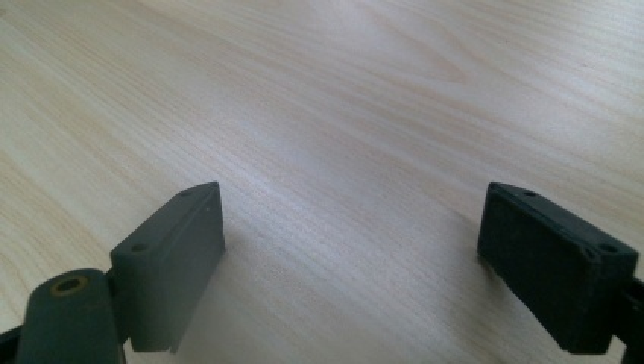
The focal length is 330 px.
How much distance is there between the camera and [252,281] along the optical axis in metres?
0.099

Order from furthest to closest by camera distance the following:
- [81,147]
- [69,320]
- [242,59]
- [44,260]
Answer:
[242,59], [81,147], [44,260], [69,320]

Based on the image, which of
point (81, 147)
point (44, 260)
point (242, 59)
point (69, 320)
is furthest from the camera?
point (242, 59)

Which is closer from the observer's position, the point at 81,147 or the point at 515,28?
the point at 81,147

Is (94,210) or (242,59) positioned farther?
(242,59)

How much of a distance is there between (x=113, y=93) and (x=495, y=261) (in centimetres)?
15.4

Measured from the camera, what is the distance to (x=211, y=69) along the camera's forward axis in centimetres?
14.2

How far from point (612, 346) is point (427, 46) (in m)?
0.124

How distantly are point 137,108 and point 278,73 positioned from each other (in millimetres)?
59

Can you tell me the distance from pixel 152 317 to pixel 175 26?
143 millimetres

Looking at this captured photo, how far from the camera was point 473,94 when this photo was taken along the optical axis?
0.134m

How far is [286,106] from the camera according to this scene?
131 millimetres

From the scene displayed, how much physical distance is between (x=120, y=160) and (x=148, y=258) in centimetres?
7.9

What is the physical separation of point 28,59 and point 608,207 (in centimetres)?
23.8

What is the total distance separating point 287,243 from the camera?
10.5 cm

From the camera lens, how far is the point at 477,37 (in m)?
0.151

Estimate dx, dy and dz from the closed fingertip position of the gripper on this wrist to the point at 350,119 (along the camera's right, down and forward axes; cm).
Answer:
(0.2, -3.1, 1.6)

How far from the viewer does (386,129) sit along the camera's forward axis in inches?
4.94

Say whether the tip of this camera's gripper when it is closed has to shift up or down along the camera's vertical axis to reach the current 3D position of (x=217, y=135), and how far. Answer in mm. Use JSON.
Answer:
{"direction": "up", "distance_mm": 24}

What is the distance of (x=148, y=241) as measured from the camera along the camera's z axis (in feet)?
0.200

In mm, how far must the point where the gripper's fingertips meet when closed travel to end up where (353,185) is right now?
6

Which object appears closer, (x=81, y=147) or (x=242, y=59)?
(x=81, y=147)

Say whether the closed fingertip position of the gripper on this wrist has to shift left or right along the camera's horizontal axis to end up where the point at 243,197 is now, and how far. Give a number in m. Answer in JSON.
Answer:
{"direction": "left", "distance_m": 0.035}

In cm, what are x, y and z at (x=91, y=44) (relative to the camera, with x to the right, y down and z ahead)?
(-10.5, -6.3, 15.0)

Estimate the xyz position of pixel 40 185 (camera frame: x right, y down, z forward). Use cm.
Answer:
(-9.9, 0.2, 11.5)

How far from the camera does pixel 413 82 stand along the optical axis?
13.7 cm

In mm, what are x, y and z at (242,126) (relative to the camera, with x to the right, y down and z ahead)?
(-30, -21, 127)
